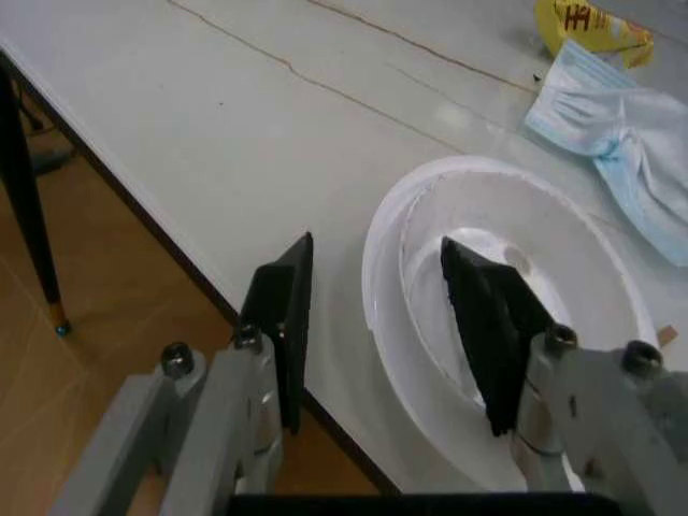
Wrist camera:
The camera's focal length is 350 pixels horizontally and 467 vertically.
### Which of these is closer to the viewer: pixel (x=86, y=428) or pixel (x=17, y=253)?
pixel (x=86, y=428)

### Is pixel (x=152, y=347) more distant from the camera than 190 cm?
No.

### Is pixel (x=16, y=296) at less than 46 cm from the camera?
No.

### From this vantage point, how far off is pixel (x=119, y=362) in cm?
It's about 85.5 cm away.

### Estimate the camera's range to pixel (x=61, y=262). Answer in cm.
The camera is 96.2 cm from pixel (x=61, y=262).

